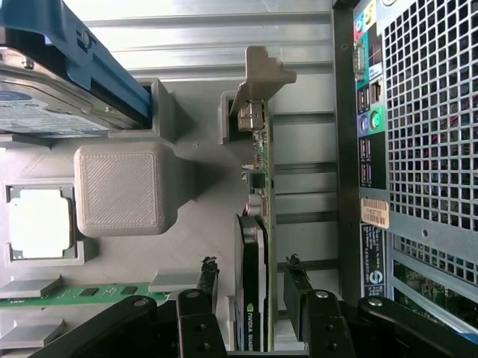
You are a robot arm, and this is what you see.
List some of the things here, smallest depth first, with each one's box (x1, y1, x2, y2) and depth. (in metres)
- gray plastic block: [75, 142, 194, 237], 0.087 m
- gray plastic block: [0, 134, 51, 149], 0.193 m
- gray plastic block: [109, 78, 178, 142], 0.199 m
- gray plastic block: [0, 276, 60, 299], 0.206 m
- green RAM module: [0, 283, 169, 310], 0.213 m
- gray plastic block: [0, 320, 63, 350], 0.213 m
- gray plastic block: [149, 272, 199, 292], 0.214 m
- gray plastic block: [4, 238, 97, 268], 0.217 m

